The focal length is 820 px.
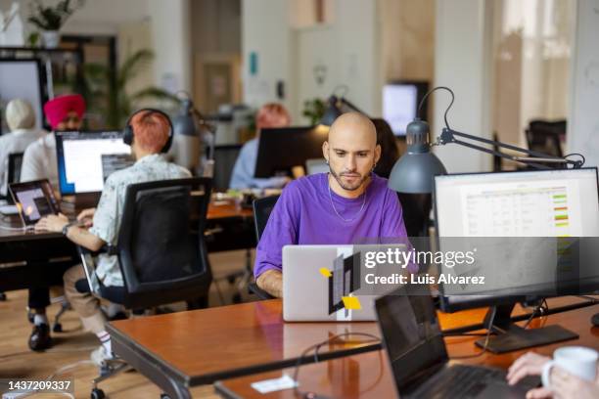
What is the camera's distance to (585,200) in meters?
2.47

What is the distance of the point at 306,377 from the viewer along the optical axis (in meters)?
2.01

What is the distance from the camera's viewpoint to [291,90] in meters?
9.71

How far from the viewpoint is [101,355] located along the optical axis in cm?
421

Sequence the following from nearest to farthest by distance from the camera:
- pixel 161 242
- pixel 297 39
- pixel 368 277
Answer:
pixel 368 277, pixel 161 242, pixel 297 39

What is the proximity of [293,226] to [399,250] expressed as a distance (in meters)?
0.58

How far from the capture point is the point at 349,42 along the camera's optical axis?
27.8 feet

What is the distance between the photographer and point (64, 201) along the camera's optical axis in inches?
191

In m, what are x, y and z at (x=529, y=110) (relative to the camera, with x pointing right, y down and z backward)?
(2.29, -0.89, -8.10)

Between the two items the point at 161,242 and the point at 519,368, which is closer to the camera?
the point at 519,368

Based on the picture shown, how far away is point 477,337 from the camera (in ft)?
7.75

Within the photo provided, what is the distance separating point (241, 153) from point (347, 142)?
307 centimetres

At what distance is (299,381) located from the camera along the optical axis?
6.50ft

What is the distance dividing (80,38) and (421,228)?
9281 millimetres

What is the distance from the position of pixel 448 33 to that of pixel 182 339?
5.13m

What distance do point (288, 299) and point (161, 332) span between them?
38 cm

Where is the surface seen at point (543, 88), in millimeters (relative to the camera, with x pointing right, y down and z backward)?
(2401, -1092, -8031)

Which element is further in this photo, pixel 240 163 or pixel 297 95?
pixel 297 95

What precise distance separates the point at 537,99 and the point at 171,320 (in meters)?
6.39

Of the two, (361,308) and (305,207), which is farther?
(305,207)

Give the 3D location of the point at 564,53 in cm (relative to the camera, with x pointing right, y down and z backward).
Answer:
(252, -139, -776)

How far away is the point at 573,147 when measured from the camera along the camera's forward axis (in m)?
5.52

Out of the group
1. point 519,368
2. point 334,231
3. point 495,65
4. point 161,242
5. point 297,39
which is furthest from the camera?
point 297,39
